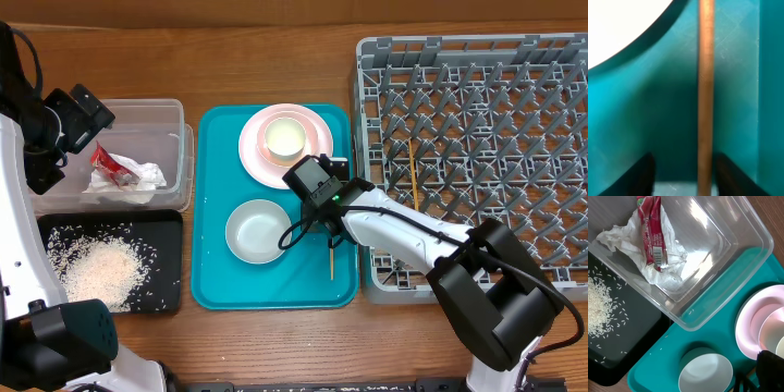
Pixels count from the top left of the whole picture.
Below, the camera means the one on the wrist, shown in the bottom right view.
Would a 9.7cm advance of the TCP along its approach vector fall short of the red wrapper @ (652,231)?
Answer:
yes
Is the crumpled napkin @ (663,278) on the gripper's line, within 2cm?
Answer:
no
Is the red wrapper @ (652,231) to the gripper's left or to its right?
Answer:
For the red wrapper @ (652,231), it's left.
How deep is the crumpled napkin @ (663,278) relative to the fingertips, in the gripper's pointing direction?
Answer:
Around 215mm to go.
